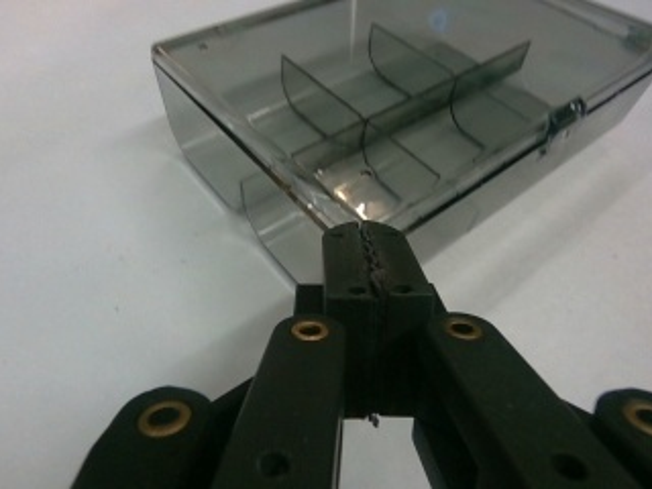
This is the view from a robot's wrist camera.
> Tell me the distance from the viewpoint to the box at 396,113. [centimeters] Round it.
It's about 20 cm away.
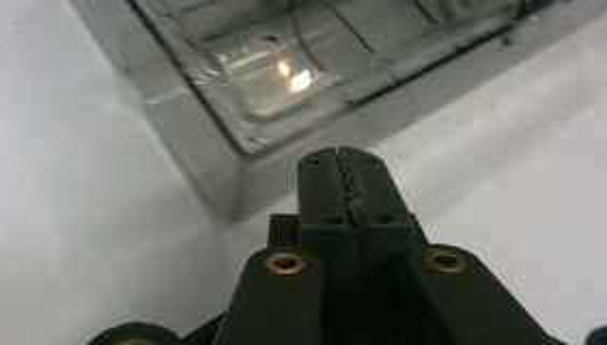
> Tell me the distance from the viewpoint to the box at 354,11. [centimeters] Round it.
It's about 18 cm away.
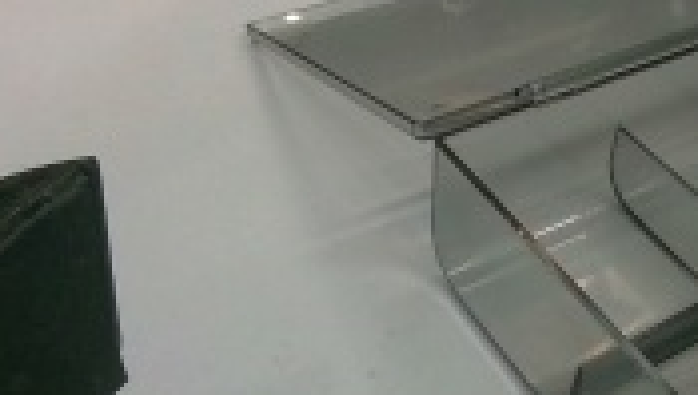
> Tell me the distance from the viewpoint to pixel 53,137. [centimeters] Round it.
It's about 27 cm away.
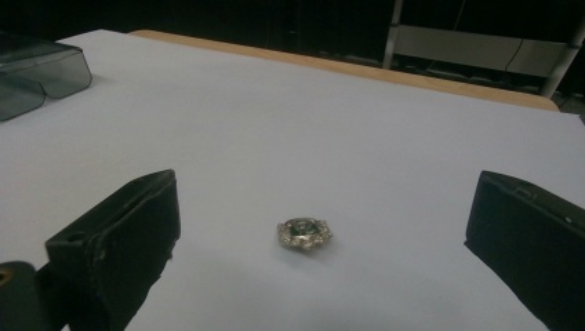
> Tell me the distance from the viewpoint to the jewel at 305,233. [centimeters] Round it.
It's about 19 cm away.
